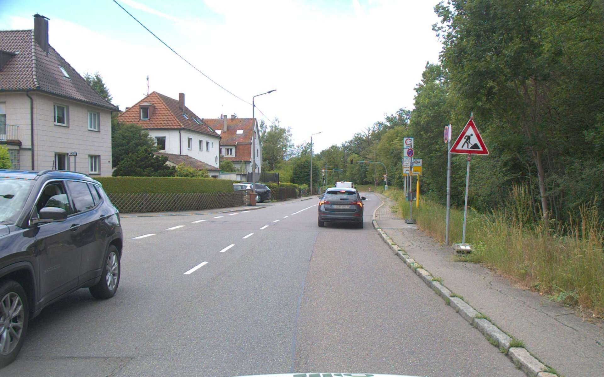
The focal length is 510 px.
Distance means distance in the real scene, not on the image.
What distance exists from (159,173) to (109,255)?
28394 millimetres

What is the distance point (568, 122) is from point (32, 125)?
1063 inches

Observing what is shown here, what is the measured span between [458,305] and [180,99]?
181 ft

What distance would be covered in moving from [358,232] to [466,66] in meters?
6.39

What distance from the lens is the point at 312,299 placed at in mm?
7041

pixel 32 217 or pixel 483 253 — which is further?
pixel 483 253

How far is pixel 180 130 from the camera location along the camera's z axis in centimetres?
5158

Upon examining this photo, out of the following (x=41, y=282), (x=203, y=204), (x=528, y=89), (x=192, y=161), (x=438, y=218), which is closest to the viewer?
(x=41, y=282)

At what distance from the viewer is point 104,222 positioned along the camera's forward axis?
6.52 m

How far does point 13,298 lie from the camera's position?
169 inches

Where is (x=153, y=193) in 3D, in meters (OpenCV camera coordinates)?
(-8.23, 0.41, 27.20)

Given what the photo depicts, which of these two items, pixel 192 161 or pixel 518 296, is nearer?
pixel 518 296

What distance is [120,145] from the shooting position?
149 ft

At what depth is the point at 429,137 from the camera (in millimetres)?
47946

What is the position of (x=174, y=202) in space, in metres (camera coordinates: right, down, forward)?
(-7.24, 0.90, 27.80)

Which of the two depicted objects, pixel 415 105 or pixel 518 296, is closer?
pixel 518 296

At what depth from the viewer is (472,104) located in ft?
57.2

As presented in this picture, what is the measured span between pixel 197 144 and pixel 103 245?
5064 cm

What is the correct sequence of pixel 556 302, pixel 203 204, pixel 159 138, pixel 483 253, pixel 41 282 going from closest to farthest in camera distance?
pixel 41 282 → pixel 556 302 → pixel 483 253 → pixel 203 204 → pixel 159 138

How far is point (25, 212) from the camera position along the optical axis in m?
5.52

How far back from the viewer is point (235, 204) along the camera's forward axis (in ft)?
110

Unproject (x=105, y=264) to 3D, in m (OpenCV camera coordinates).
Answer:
(-2.53, 0.95, 6.38)

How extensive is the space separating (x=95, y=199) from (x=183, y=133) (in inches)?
1830
